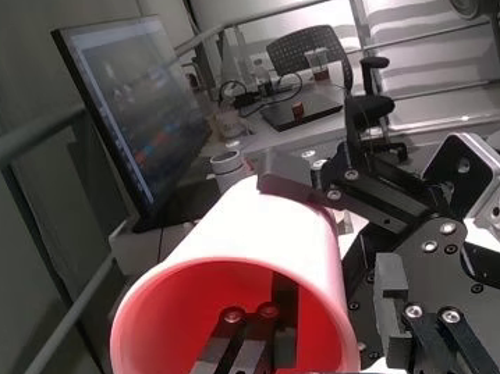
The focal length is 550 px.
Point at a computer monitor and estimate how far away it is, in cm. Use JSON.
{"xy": [123, 64], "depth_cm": 112.2}
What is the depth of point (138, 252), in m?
1.19
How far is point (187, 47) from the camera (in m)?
2.52
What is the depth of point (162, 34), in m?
1.49
